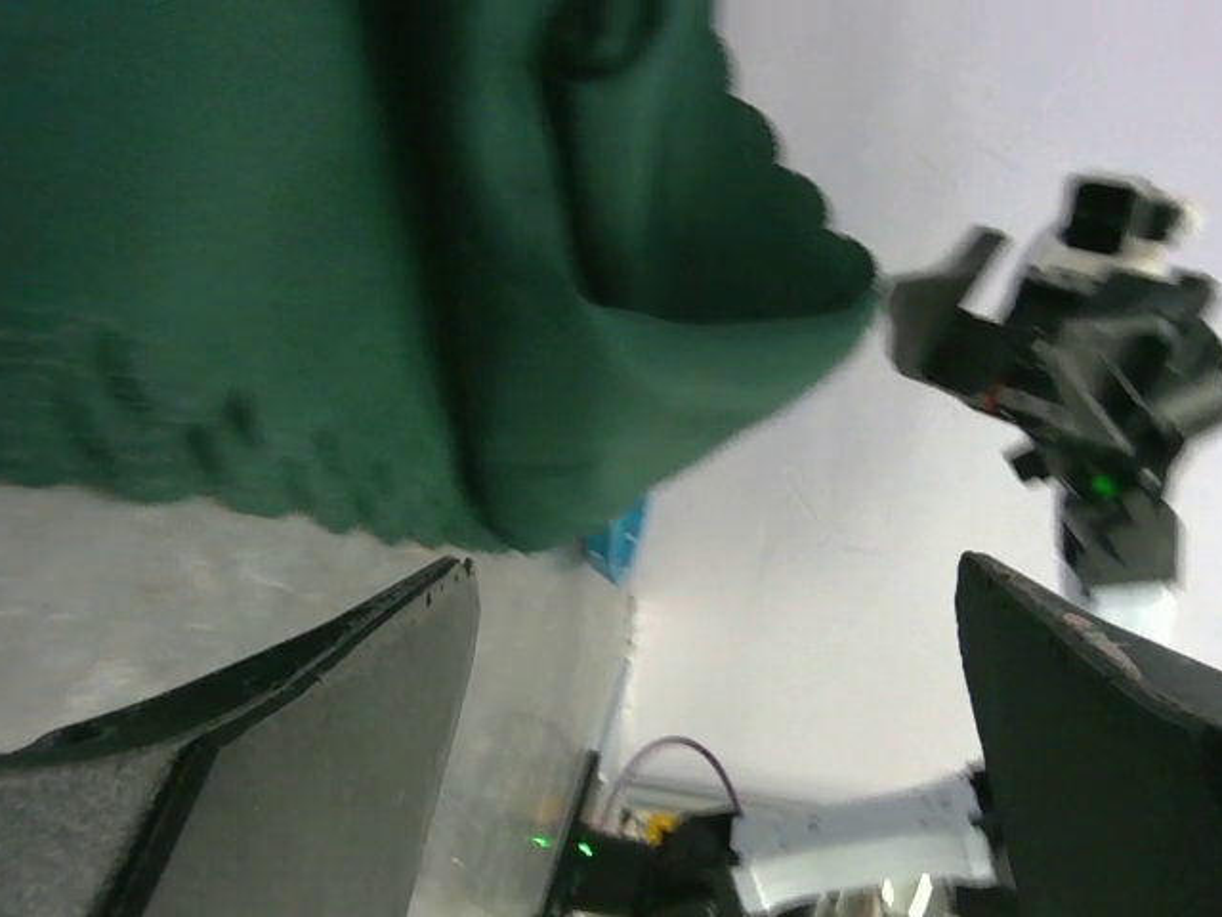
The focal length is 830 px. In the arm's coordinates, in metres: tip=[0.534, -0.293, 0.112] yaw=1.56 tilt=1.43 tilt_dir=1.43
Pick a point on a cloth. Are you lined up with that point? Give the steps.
Cloth: at (369, 266)
Going straight down, the gripper lands at: (205, 502)
Offset right in the picture ≈ 0.062 m
Offset up in the picture ≈ 0.002 m
Picture right, in the arm's axes = (cos(yaw), sin(yaw)) = (cos(1.56), sin(1.56)) = (0.011, 1.000)
Picture up, in the arm's axes = (-sin(yaw), cos(yaw)) = (-1.000, 0.011)
Move = offset right × picture right + offset up × picture up = 0.062 × (0.011, 1.000) + 0.002 × (-1.000, 0.011) = (-0.001, 0.062) m
Target = tip + move = (0.534, -0.293) + (-0.001, 0.062) = (0.533, -0.231) m
Length of the move = √((-0.001)² + 0.062²) = 0.062 m
Lined up (within 0.02 m)? 0.062 ≥ 0.02, so no
